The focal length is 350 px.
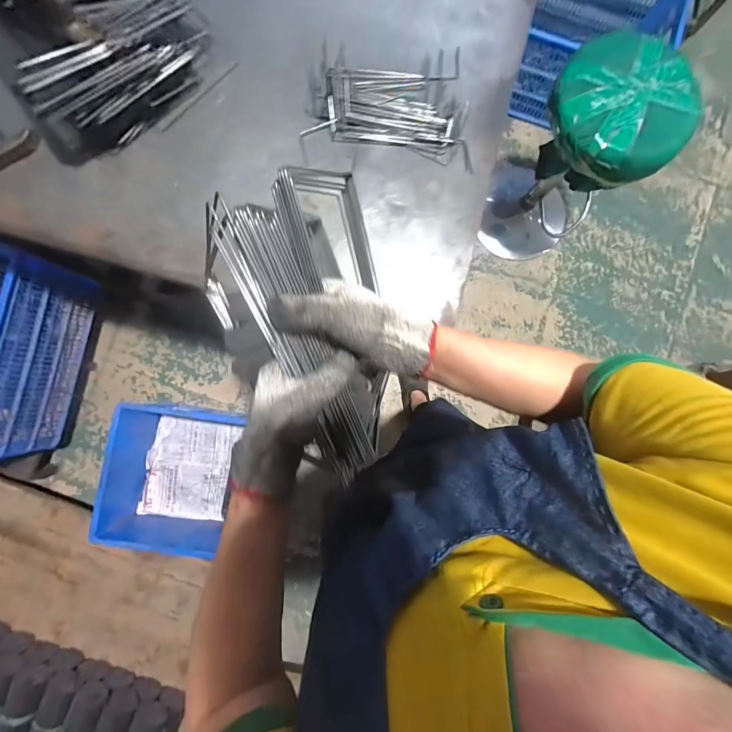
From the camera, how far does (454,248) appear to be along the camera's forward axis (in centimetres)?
60.0

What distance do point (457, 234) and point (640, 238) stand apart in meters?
1.22

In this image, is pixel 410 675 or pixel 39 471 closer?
pixel 410 675

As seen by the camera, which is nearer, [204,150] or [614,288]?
[204,150]

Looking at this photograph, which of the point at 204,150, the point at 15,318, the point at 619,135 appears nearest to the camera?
the point at 204,150

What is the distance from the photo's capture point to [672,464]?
0.649 feet

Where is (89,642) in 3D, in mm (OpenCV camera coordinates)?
(-887, 887, 1108)

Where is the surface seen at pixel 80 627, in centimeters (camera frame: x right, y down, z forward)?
(-92.2, 84.4, 111.6)

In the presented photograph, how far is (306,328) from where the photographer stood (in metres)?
0.28

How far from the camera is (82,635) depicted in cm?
111.2

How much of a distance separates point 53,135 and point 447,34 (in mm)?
704

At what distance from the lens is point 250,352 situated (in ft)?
1.00

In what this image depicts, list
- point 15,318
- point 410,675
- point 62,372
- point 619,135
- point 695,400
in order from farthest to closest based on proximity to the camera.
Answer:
point 62,372, point 15,318, point 619,135, point 695,400, point 410,675

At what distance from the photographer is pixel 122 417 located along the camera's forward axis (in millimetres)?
1046

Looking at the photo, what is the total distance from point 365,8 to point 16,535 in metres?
1.73

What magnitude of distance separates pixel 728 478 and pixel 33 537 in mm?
1662

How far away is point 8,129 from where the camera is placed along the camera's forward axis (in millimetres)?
583

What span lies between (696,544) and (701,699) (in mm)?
64

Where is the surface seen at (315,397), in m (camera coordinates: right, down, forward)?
(-0.042, 0.026, 0.286)

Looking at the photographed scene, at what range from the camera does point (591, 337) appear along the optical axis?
1.34 metres

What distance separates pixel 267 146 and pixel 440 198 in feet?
1.03

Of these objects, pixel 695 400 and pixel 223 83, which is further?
pixel 223 83

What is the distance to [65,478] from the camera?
4.188 feet
